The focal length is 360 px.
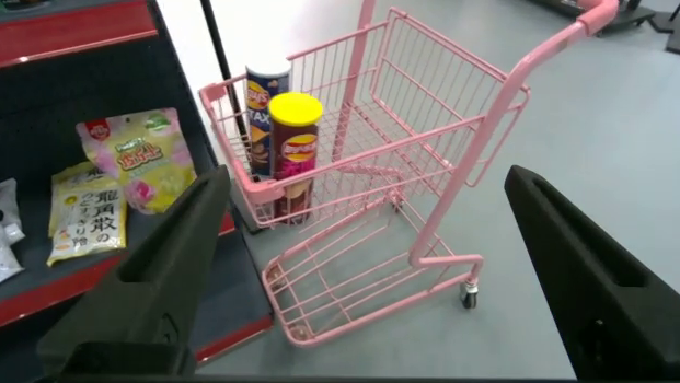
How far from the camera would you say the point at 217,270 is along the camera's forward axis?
3.589ft

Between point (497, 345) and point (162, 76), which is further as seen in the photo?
point (497, 345)

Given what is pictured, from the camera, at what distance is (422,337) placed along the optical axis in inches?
42.90

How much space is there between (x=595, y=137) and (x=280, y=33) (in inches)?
78.76

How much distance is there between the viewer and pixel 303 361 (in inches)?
40.57

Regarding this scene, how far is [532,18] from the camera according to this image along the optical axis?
281.7 cm

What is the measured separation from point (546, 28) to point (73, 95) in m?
3.01

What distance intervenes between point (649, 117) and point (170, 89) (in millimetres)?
2255

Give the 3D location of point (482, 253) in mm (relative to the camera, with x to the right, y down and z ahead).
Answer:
(502, 220, 1289)

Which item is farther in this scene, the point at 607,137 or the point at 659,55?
the point at 659,55

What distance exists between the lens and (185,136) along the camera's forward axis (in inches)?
35.32

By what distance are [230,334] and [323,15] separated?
2.45 metres

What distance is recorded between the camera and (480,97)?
2005mm

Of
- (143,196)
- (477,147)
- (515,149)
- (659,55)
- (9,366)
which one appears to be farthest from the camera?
(659,55)

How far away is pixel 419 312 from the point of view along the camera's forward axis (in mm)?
1141

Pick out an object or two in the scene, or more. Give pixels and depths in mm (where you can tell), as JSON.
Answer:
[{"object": "pink-green bag", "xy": [142, 158], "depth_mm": 672}, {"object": "cart", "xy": [449, 136]}, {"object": "blue can", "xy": [263, 92], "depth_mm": 555}]

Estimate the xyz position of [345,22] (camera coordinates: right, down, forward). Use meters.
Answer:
(0.035, -1.252, 2.679)

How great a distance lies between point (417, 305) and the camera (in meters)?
1.16
